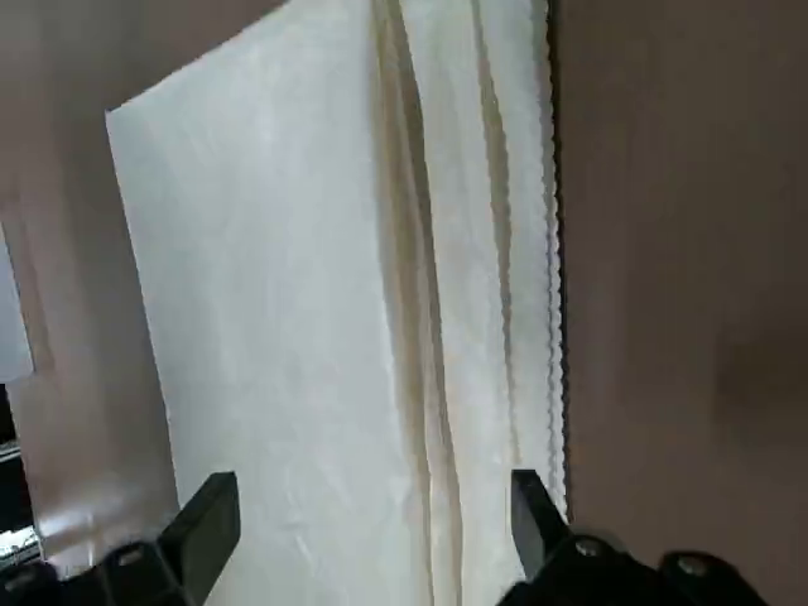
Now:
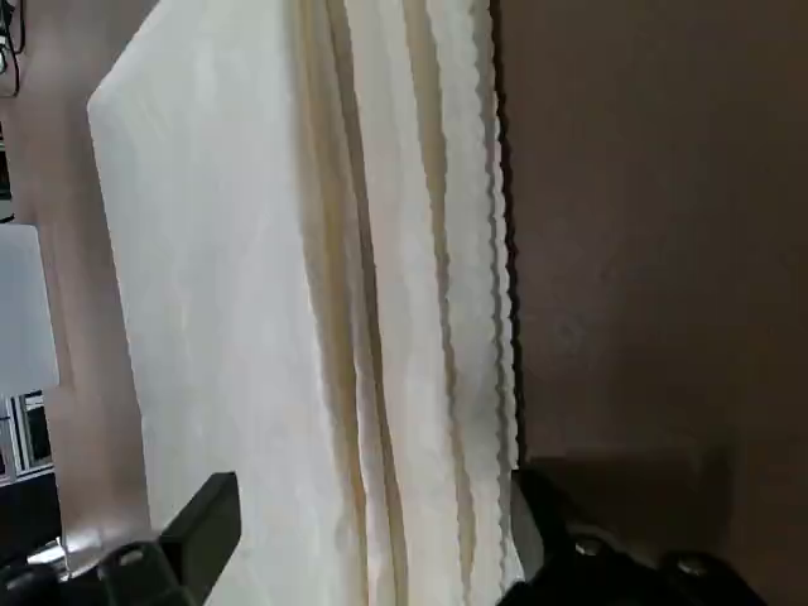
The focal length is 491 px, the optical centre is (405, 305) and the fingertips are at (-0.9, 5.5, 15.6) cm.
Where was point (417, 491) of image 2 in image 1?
[478, 475]
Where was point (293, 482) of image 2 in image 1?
[355, 465]
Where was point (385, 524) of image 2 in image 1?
[449, 500]
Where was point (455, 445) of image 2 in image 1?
[512, 438]
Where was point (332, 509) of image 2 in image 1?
[401, 483]
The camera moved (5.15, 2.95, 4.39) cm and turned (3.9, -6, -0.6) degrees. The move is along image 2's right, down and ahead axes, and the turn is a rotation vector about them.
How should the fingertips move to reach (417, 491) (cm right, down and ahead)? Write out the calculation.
Match in image 1: (478, 475)
Lens distortion: small
Without the rotation = (478, 475) rotated by (-3.9, 6, 0.6) degrees = (532, 519)
Disparity in x = 532 - 417 = 115 px
Pixels from centre = 532 - 405 = 127 px
Depth = (focal length * move right - pixels from centre * move ahead) / disparity = (491 * 5.15 - 127 * 4.39) / 115 = (2528.65 - 557.53) / 115 = 1971.12 / 115 = 17.1 cm
Right of the camera = (x - centre x) * depth / focal length = (417 - 405) * 17.1 / 491 = 0.4 cm
Down from the camera = (y - centre y) * depth / focal length = (491 - 305) * 17.1 / 491 = 6.5 cm
Offset = (right, down, depth) - fingertips = (0.4, 6.5, 17.1) - (-0.9, 5.5, 15.6) = (1.3, 1.0, 1.5) cm
Between the fingers? maybe
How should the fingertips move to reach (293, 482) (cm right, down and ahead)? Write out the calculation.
Match in image 1: (355, 465)
Lens distortion: small
Without the rotation = (355, 465) rotated by (-3.9, 6, 0.6) degrees = (404, 502)
Disparity in x = 404 - 293 = 111 px
Pixels from centre = 404 - 405 = -1 px
Depth = (focal length * move right - pixels from centre * move ahead) / disparity = (491 * 5.15 - (-1) * 4.39) / 111 = (2528.65 - (-4.39)) / 111 = 2533.04 / 111 = 22.8 cm
Right of the camera = (x - centre x) * depth / focal length = (293 - 405) * 22.8 / 491 = -5.2 cm
Down from the camera = (y - centre y) * depth / focal length = (482 - 305) * 22.8 / 491 = 8.2 cm
Offset = (right, down, depth) - fingertips = (-5.2, 8.2, 22.8) - (-0.9, 5.5, 15.6) = (-4.3, 2.7, 7.2) cm
Between the fingers? no
